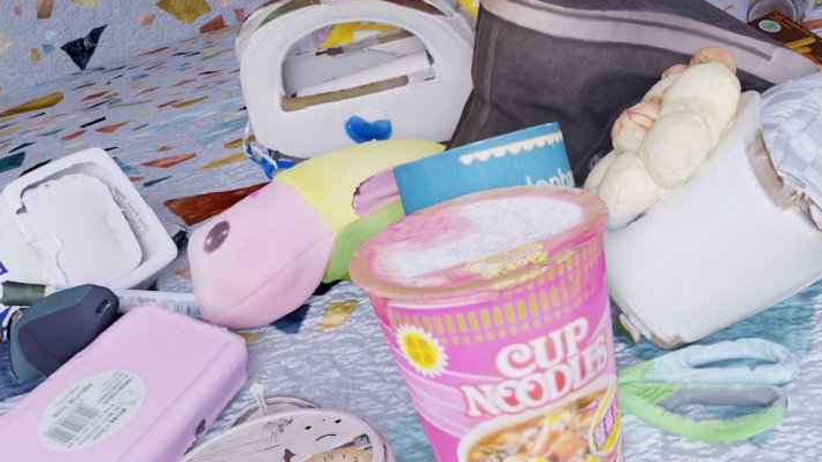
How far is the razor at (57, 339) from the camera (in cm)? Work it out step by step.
Edge pixels: (13, 373), (115, 293)
Real size across the line of sight ≈ 7.6 cm
Apparent size = sqrt((115 - 13)^2 + (373 - 293)^2) = 130 px
Focal length ≈ 1050 px
Depth = focal length * real size / apparent size = 1050 * 7.6 / 130 = 61.4 cm
